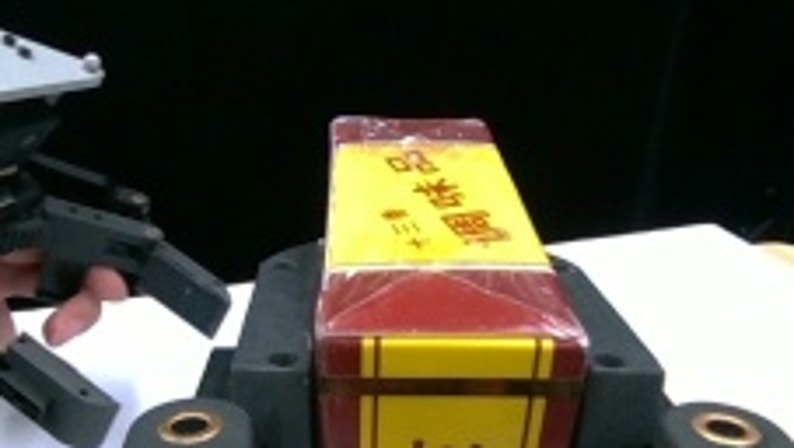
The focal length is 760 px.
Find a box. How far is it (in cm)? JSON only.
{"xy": [449, 341], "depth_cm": 7.4}
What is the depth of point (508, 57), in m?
1.06
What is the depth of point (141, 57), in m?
0.92
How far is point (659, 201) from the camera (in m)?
1.26
